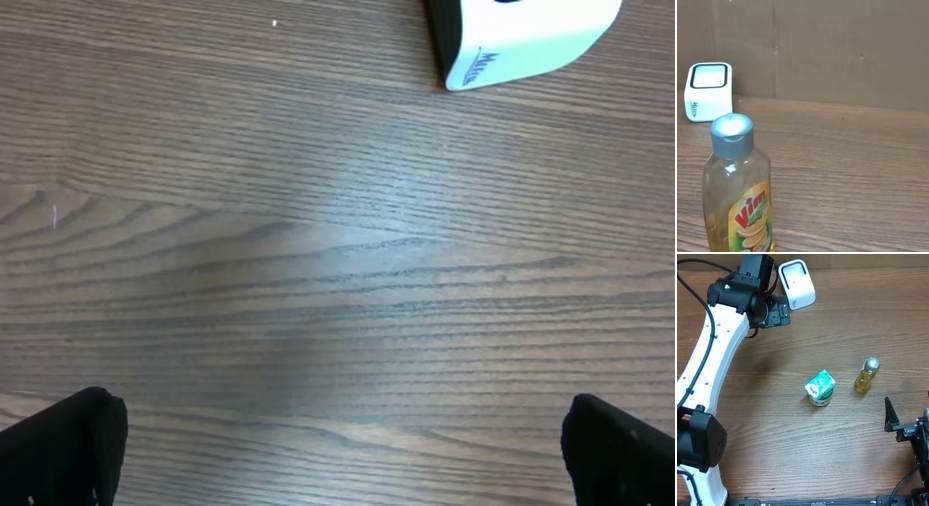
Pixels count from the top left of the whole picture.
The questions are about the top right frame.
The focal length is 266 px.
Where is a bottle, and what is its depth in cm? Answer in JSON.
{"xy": [738, 190], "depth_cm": 19.9}
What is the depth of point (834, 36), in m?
0.571
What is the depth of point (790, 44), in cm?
59.5
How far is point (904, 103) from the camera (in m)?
0.607
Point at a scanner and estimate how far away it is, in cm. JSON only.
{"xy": [710, 91], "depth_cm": 51.6}
